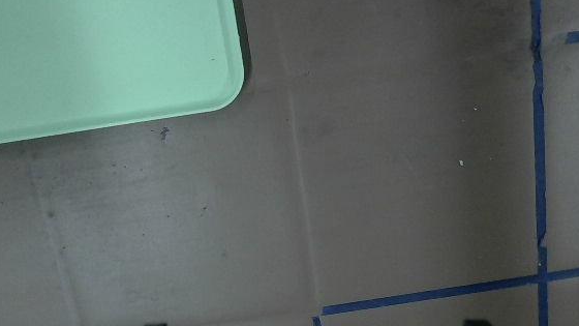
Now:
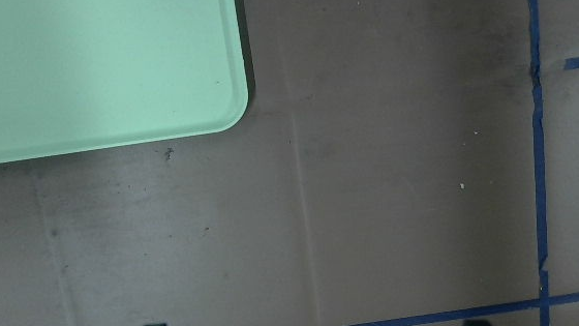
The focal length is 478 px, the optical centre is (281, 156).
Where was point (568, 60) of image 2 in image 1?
[569, 34]
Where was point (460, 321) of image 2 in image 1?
[459, 297]
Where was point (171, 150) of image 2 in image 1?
[166, 129]
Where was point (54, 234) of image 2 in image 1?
[50, 215]
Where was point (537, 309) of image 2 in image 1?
[535, 285]
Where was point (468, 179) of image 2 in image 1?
[468, 156]
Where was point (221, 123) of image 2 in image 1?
[217, 102]
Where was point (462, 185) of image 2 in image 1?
[461, 162]
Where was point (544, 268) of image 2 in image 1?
[542, 244]
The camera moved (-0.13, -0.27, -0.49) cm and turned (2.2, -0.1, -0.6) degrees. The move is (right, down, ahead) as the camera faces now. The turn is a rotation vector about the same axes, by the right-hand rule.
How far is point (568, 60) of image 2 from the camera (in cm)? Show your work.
Match in image 1: (569, 34)
Lens distortion: small
With the camera's turn undone = (569, 34) rotated by (-2.2, 0.1, 0.6) degrees = (569, 56)
Shift in y = 56 − 60 = -4 px, too small to triangulate
Depth by eye ≈ 45.0 cm
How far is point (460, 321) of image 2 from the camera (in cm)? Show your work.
Match in image 1: (459, 297)
Lens distortion: small
With the camera's turn undone = (459, 297) rotated by (-2.2, 0.1, 0.6) degrees = (461, 319)
Shift in y = 319 − 321 = -2 px, too small to triangulate
Depth by eye ≈ 49.8 cm
